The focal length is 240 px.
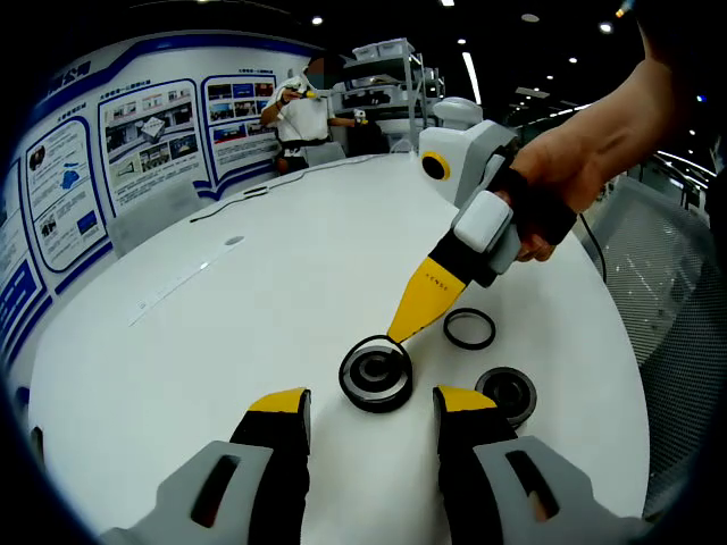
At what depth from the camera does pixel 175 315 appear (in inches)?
8.94

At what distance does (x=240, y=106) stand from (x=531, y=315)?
106.71 inches

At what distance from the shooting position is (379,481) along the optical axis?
0.094 metres

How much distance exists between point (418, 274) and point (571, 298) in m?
0.205

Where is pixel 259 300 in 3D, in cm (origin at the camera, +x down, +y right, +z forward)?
(2.3, -11.8, 24.1)

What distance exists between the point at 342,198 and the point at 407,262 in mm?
352

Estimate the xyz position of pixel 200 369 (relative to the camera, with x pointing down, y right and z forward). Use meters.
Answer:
(0.079, -0.147, 0.161)

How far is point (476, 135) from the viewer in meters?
0.132

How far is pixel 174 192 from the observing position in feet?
2.269

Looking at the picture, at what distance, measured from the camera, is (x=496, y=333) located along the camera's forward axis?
0.174 meters

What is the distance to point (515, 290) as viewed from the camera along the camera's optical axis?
216 millimetres

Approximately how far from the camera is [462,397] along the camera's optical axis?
0.090 meters

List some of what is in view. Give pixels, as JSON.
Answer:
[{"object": "rubber ring", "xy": [343, 383]}]

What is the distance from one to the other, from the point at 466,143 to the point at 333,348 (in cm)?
17.9

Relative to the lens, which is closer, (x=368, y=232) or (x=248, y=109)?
(x=368, y=232)

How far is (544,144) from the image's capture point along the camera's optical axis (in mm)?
119

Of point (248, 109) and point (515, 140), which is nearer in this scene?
point (515, 140)

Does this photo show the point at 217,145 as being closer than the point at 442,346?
No
